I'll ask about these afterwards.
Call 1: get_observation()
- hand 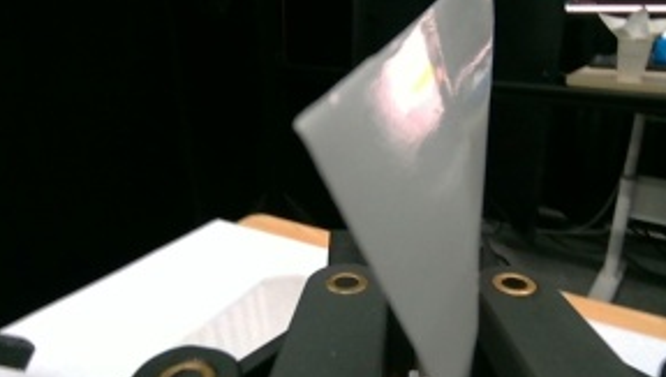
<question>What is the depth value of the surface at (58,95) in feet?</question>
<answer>3.9</answer>
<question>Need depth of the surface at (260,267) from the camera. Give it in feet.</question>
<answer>2.0</answer>
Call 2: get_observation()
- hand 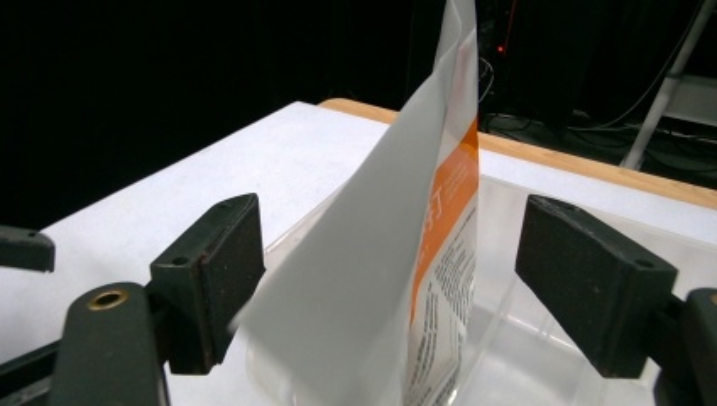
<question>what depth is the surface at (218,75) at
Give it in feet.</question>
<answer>3.7</answer>
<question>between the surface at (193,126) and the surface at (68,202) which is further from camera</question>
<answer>surface at (193,126)</answer>
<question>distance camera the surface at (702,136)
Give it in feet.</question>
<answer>5.1</answer>
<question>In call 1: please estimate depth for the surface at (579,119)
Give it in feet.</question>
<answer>6.2</answer>
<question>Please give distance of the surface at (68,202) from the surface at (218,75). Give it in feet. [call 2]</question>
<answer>1.8</answer>
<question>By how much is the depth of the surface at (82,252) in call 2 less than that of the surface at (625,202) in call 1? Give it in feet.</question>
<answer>4.0</answer>
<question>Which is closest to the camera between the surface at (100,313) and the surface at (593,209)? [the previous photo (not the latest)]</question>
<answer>surface at (100,313)</answer>
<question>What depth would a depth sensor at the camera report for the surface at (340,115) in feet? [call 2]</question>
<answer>1.6</answer>
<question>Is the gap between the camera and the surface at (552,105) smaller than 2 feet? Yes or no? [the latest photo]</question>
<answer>No</answer>
